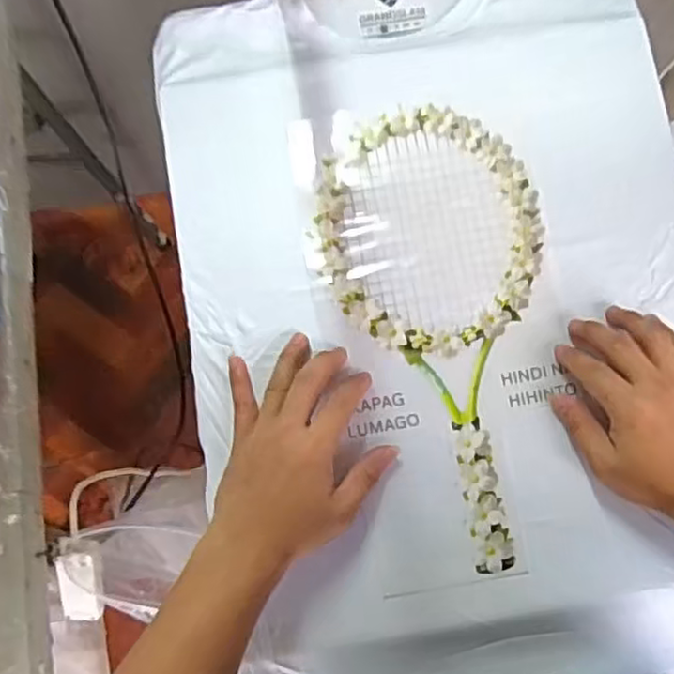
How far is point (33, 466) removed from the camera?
27.38 inches

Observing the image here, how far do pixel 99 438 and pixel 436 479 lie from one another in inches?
45.46

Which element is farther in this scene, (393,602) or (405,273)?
(405,273)

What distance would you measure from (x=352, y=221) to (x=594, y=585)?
0.34 metres

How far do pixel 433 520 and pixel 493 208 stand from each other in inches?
9.89

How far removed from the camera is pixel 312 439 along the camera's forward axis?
1.503 ft

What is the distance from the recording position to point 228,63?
2.052 feet

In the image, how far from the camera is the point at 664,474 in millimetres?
407

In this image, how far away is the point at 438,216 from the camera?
1.812 ft

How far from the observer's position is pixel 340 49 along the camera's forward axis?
623 mm

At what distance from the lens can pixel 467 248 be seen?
54.0 cm

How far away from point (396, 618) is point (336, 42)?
0.48m

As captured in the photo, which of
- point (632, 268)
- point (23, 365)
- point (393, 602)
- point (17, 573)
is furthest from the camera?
point (23, 365)

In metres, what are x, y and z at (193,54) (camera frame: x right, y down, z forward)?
(-0.109, -0.226, 0.631)

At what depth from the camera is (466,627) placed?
0.45 meters

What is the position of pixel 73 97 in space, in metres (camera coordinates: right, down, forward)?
(-0.365, -0.333, 1.125)

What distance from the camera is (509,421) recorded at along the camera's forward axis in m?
0.49

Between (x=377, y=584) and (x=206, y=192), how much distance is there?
33.7 centimetres

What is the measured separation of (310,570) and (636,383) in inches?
10.51

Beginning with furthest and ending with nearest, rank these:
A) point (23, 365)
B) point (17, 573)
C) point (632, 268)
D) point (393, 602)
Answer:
point (23, 365)
point (17, 573)
point (632, 268)
point (393, 602)

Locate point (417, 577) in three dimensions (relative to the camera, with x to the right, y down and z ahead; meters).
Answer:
(0.061, 0.177, 0.466)

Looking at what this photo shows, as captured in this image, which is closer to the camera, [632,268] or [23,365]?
[632,268]
